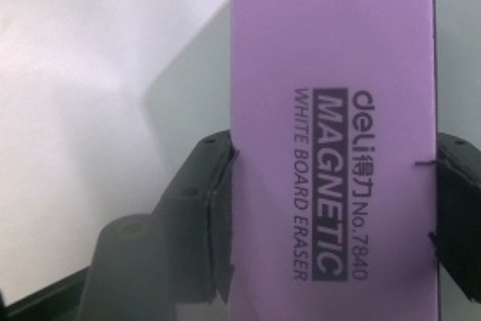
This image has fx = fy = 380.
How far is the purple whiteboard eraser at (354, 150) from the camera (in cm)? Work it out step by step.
Physical size ~ 4.0 cm
Opposite edges: (239, 150), (434, 150)
Apparent size = 434 - 239 = 195 px
Depth = focal length * physical size / apparent size = 380 * 4.0 / 195 = 7.8 cm
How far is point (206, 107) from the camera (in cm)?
15.8
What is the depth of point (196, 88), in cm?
16.2
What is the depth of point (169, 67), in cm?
17.1
